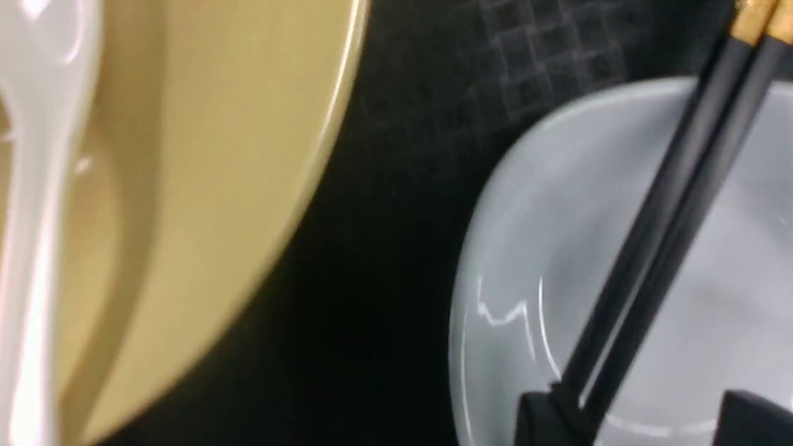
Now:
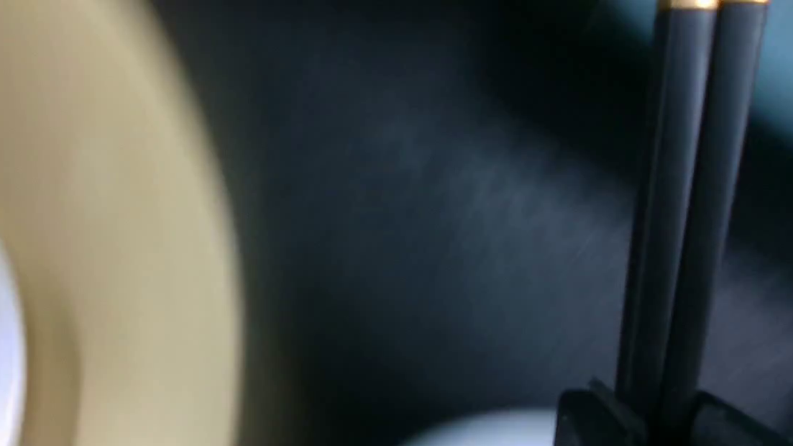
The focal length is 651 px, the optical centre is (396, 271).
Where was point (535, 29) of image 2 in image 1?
out of view
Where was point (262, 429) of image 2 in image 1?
[362, 162]
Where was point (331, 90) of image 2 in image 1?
out of view
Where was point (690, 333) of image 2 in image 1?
on the gripper
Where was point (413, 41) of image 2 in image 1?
out of view
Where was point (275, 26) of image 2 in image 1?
out of view
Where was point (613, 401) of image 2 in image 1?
on the gripper
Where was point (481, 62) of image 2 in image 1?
out of view
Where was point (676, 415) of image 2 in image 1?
on the gripper
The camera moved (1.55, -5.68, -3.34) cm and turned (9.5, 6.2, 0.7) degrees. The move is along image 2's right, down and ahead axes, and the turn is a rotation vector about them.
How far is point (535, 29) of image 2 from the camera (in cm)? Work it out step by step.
Match in image 1: out of view, so can't triangulate
Depth: about 22.5 cm
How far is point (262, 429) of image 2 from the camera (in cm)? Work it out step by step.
Match in image 1: (362, 162)
Lens distortion: small
Without the rotation = (362, 162) rotated by (-9.5, -6.2, -0.7) degrees = (291, 271)
Parallax in y = 271 - 429 = -158 px
Pixels from centre = 271 - 271 = 0 px
Depth = (focal length * move down - pixels from centre * move ahead) / parallax = (651 * (-5.68) - 0 * (-3.34)) / (-158) = (-3697.68 - 0) / (-158) = -3697.68 / (-158) = 23.4 cm
